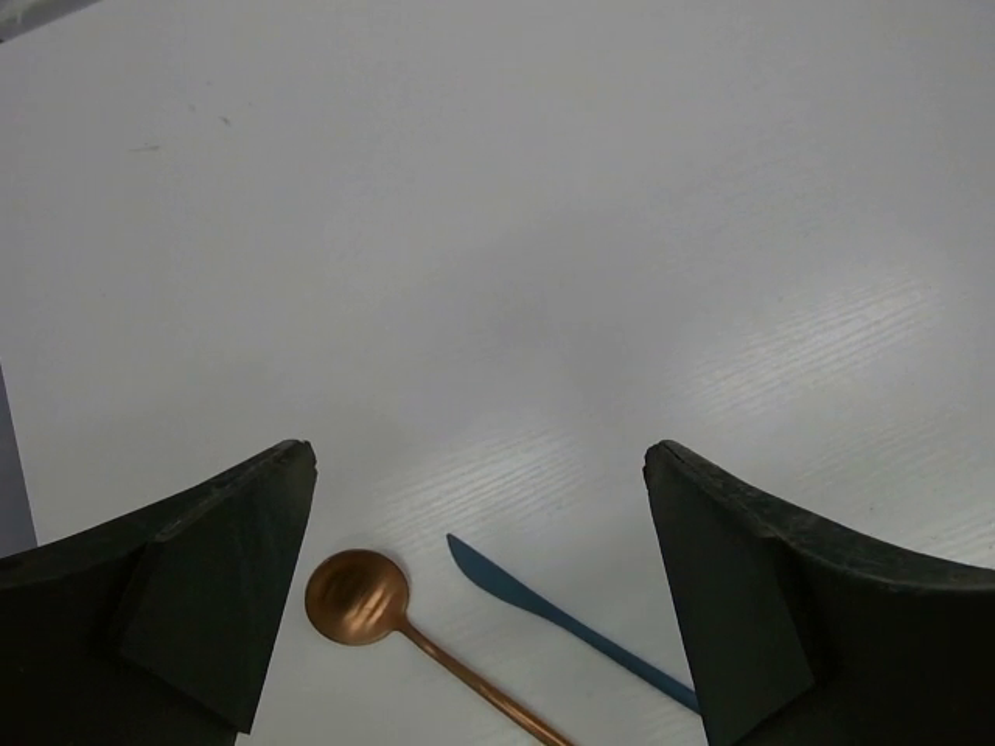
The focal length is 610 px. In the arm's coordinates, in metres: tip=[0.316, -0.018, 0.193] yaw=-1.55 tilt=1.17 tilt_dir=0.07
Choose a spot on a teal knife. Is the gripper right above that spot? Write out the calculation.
Teal knife: at (478, 568)
Where the gripper would land: (534, 503)
Error right in the image ≈ -0.030 m
Error up in the image ≈ -0.032 m
Image right, in the arm's axes = (cos(yaw), sin(yaw)) = (cos(-1.55), sin(-1.55)) = (0.021, -1.000)
Image up, in the arm's axes = (-sin(yaw), cos(yaw)) = (1.000, 0.021)
Move = error right * image right + error up * image up = -0.030 * (0.021, -1.000) + (-0.032) * (1.000, 0.021) = (-0.033, 0.029) m
Target = tip + move = (0.316, -0.018) + (-0.033, 0.029) = (0.283, 0.011) m
Distance to move = sqrt((-0.033)^2 + 0.029^2) = 0.044 m
Lined up (within 0.02 m)? 0.044 >= 0.02, so no
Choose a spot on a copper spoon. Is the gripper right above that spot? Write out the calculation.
Copper spoon: at (358, 594)
Where the gripper would land: (534, 503)
Error right in the image ≈ -0.086 m
Error up in the image ≈ -0.044 m
Image right, in the arm's axes = (cos(yaw), sin(yaw)) = (cos(-1.55), sin(-1.55)) = (0.021, -1.000)
Image up, in the arm's axes = (-sin(yaw), cos(yaw)) = (1.000, 0.021)
Move = error right * image right + error up * image up = -0.086 * (0.021, -1.000) + (-0.044) * (1.000, 0.021) = (-0.046, 0.085) m
Target = tip + move = (0.316, -0.018) + (-0.046, 0.085) = (0.270, 0.067) m
Distance to move = sqrt((-0.046)^2 + 0.085^2) = 0.097 m
Lined up (within 0.02 m)? 0.097 >= 0.02, so no
